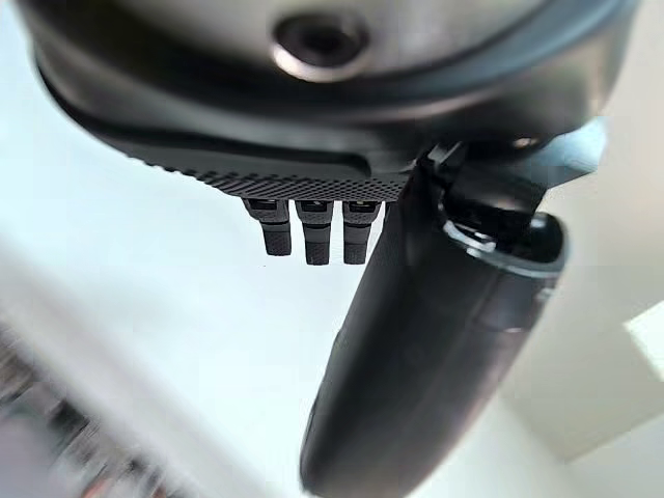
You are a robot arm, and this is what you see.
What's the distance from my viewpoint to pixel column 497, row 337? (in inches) 2.6 inches
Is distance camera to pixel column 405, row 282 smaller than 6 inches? yes
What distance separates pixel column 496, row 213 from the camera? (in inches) 2.5 inches
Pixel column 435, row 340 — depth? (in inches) 2.7 inches
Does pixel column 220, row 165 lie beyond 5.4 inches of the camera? no
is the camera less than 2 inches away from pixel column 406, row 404 no
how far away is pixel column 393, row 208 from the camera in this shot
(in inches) 3.1 inches
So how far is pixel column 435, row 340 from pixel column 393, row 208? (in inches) 1.3 inches
